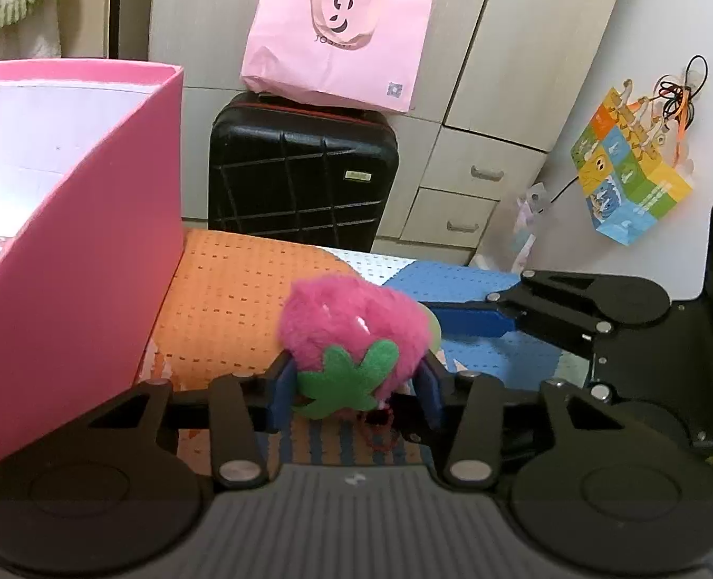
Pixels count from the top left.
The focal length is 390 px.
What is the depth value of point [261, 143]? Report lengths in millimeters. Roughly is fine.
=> 637 millimetres
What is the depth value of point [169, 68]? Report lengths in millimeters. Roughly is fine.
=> 136 millimetres
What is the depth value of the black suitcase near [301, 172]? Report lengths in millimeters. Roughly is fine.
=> 679 millimetres
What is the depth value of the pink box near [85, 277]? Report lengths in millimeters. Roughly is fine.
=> 95 millimetres
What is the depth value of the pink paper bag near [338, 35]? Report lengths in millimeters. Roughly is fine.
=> 595 millimetres
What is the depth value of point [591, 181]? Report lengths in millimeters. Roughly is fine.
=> 675 millimetres
